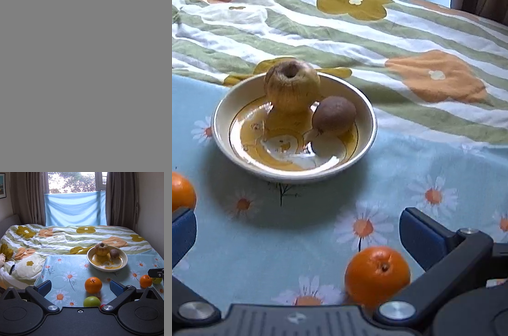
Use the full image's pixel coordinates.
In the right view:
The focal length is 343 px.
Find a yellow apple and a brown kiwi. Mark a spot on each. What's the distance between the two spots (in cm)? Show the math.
Yellow apple: at (291, 90), depth: about 41.5 cm
Brown kiwi: at (334, 116), depth: about 40.7 cm
Gap across the image: about 6.0 cm
Depth gap = 41.5 - 40.7 = 0.8 cm
Straight-line distance = sqrt(gap across the image^2 + depth gap^2) = sqrt(6.0^2 + 0.8^2) = 6.1 cm
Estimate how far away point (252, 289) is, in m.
0.286
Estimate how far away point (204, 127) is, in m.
0.445
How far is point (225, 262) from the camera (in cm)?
30.6
